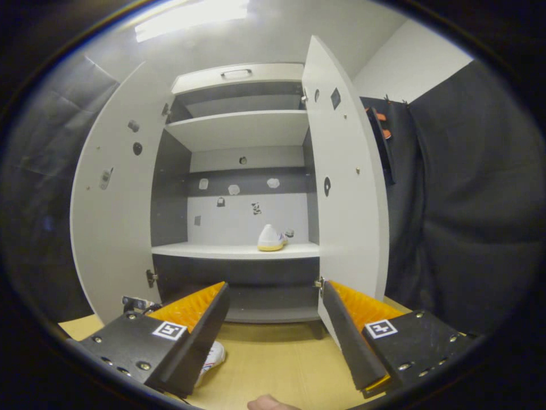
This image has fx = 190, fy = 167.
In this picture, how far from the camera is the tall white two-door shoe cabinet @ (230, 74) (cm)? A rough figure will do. That's 49 centimeters.
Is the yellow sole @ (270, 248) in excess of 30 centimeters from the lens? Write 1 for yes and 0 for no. 1
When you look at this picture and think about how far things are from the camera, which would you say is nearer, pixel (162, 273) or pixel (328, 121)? Pixel (328, 121) is closest.
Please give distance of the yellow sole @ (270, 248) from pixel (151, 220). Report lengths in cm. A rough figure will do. It's about 36 centimeters.
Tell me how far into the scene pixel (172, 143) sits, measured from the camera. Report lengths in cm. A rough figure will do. The camera is 57 centimeters from pixel (172, 143).
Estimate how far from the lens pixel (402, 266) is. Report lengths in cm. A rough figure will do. That's 83 centimeters.
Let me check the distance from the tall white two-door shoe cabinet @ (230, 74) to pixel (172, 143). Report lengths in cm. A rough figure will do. Roughly 37 centimeters in a straight line.
